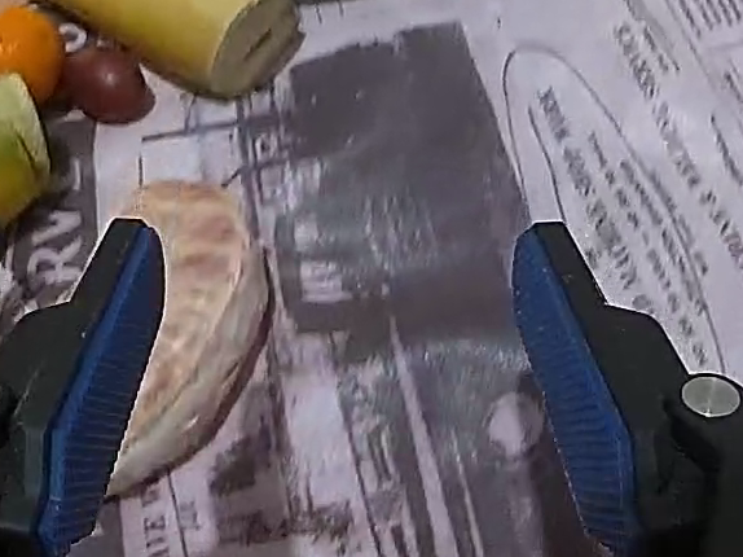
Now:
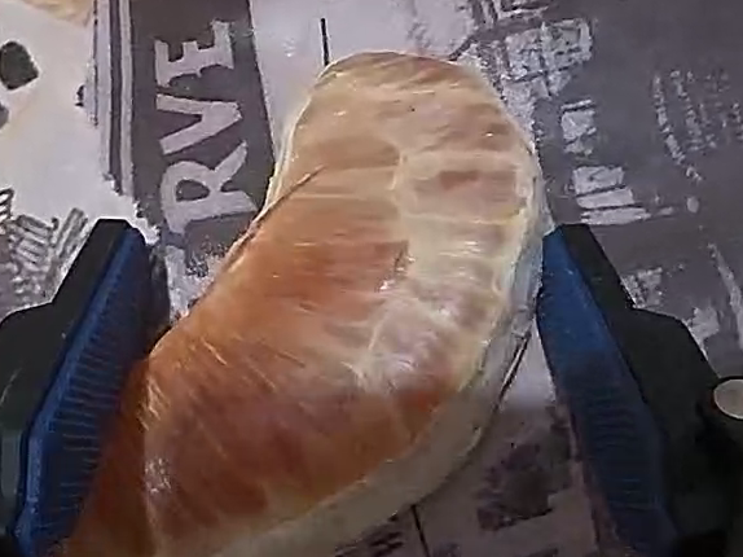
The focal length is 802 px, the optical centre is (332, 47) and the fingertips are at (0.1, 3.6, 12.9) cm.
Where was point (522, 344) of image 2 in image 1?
[239, 373]
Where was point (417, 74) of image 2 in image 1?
[188, 194]
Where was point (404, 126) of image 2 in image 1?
[174, 227]
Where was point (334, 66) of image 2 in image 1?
[142, 188]
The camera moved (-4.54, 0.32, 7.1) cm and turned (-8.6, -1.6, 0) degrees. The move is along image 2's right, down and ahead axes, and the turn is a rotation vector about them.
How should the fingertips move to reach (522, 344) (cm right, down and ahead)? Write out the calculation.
In image 1: (239, 373)
Lens distortion: too large to triangulate
Depth by eye ≈ 11.3 cm
Right of the camera ≈ 2.9 cm
Down from the camera ≈ 4.5 cm
From the fingertips = (right, down, depth) − fingertips = (2.9, 4.5, 11.3) − (0.1, 3.6, 12.9) = (2.8, 0.9, -1.6) cm
Between the fingers? maybe
